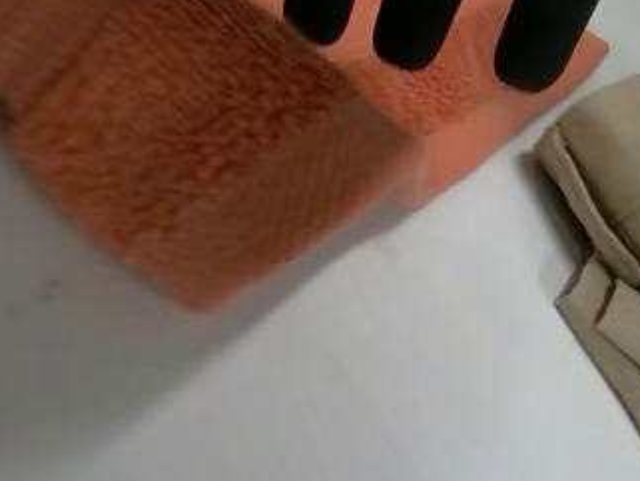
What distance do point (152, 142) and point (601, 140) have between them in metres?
0.166

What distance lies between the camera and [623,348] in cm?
24.0

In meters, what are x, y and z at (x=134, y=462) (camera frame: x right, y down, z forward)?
(-0.029, 0.035, 0.123)

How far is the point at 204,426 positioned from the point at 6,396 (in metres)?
0.036

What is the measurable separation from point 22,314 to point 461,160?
0.155 metres

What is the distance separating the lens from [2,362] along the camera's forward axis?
11.3 cm

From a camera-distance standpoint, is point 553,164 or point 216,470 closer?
point 216,470

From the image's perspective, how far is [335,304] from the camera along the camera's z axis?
17.6 cm

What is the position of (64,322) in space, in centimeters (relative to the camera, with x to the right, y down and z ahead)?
(-4.2, 1.3, 12.4)

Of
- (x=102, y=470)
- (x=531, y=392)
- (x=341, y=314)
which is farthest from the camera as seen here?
(x=531, y=392)

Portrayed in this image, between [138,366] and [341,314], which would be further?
[341,314]

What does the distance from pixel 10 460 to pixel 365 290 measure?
0.096 meters

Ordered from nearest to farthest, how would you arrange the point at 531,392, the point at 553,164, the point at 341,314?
the point at 341,314 → the point at 531,392 → the point at 553,164

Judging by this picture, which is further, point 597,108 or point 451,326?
point 597,108

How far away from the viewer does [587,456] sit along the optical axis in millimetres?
221

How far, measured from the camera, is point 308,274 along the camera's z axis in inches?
6.83

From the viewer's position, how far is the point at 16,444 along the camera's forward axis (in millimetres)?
110

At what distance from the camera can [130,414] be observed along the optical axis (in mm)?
126

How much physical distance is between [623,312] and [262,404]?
0.137m

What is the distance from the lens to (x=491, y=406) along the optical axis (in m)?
0.200

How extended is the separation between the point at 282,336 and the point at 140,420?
0.040m

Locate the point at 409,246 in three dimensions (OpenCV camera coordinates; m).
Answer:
(0.022, 0.001, 0.207)

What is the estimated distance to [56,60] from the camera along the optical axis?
4.90 inches
